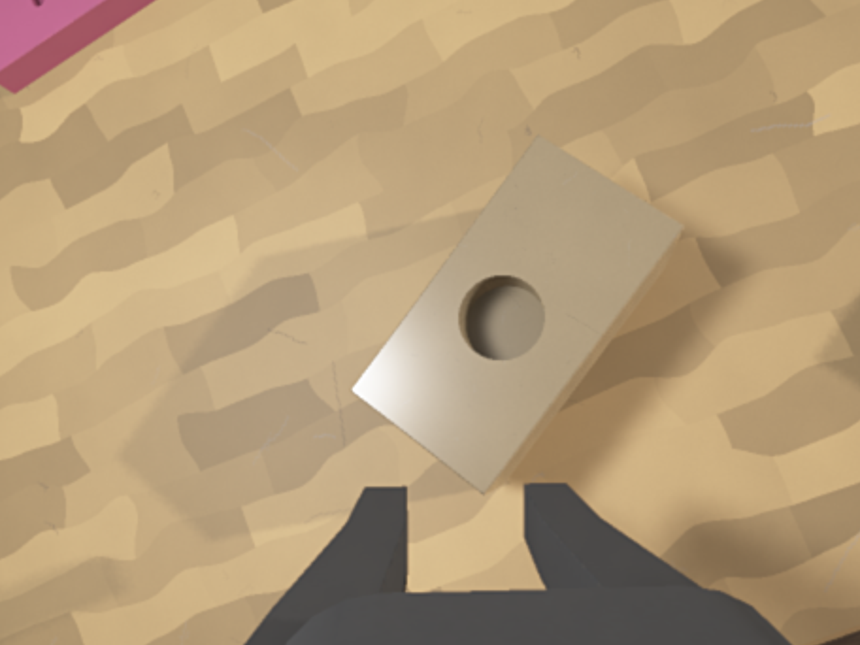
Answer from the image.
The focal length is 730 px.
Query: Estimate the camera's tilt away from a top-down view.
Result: ~15°
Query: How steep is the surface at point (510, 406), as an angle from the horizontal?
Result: ~0°
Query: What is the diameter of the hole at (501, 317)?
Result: ~2.2 centimetres
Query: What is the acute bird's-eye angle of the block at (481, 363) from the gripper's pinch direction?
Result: ~52°
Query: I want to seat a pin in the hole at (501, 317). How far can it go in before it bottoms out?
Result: ~1.4 centimetres
